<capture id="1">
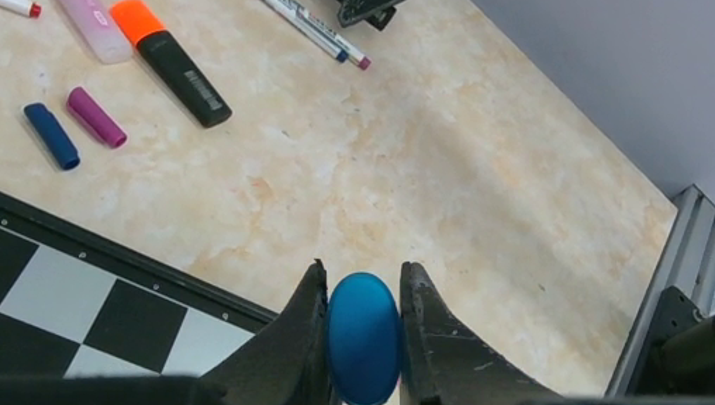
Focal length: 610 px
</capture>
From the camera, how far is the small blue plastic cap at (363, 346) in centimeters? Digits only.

11.4

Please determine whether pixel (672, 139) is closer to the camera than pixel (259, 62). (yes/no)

No.

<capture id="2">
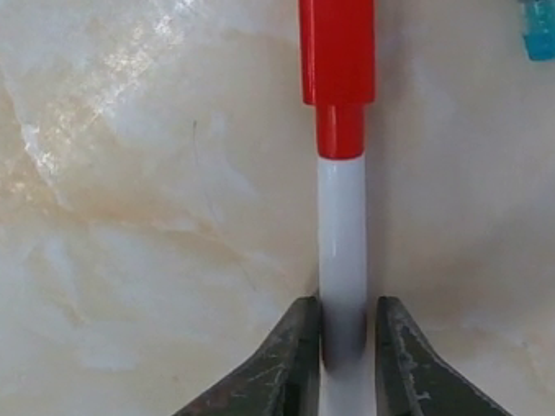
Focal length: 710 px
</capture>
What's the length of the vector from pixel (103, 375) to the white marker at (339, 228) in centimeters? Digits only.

6.5

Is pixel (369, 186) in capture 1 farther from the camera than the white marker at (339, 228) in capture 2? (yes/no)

Yes.

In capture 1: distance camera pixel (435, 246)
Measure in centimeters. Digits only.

45.3

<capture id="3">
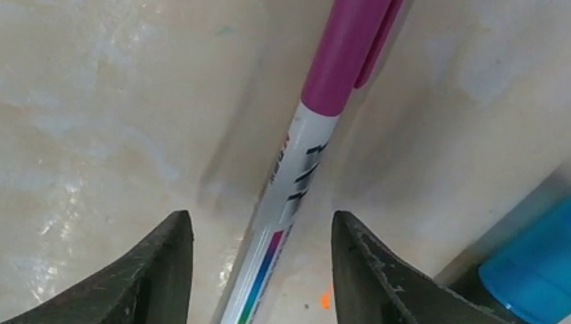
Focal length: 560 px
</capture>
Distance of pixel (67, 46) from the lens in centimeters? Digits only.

13.8

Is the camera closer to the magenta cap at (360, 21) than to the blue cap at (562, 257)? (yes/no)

Yes.

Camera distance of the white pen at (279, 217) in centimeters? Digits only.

15.2

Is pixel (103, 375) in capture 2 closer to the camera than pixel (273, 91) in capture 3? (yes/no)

No.

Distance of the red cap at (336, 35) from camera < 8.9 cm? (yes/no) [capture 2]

No.

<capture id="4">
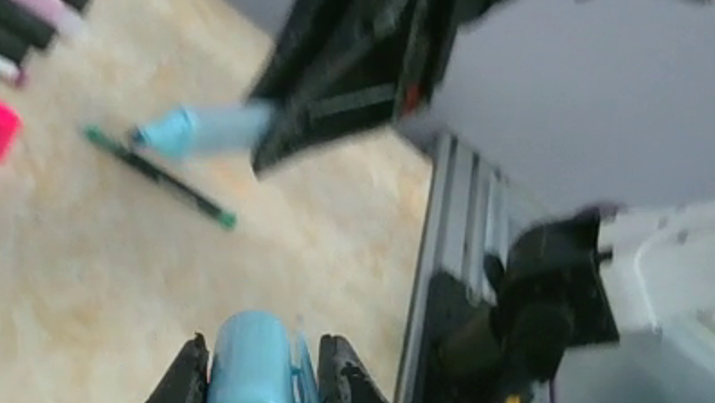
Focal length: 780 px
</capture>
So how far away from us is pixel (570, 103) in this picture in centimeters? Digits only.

79.6

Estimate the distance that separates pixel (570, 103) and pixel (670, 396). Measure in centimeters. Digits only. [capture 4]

30.5

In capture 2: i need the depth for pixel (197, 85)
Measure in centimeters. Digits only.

13.7

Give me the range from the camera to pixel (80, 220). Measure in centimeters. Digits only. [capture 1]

33.0

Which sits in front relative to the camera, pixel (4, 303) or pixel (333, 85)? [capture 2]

pixel (333, 85)

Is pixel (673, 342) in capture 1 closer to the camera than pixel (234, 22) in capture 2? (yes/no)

No.

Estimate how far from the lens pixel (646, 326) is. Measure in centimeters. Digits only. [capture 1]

52.0

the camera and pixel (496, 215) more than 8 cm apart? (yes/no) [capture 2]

Yes.

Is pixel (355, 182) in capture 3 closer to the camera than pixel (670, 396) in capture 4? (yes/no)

Yes.

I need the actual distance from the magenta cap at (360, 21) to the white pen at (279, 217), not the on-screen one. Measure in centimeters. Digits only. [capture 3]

5.8

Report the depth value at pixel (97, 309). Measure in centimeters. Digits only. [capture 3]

8.1

